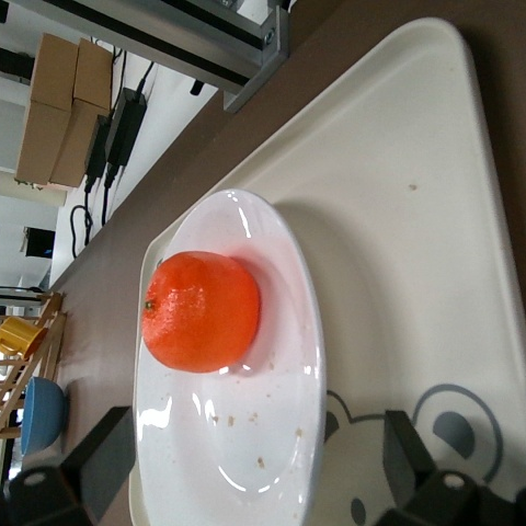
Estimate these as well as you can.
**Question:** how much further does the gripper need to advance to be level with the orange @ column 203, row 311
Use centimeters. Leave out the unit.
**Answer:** 6.7

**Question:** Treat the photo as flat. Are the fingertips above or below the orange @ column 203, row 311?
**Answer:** below

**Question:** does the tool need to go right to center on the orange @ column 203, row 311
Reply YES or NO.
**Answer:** NO

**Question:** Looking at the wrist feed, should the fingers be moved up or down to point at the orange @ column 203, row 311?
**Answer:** up

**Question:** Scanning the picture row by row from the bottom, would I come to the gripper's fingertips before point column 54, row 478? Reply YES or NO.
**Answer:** NO

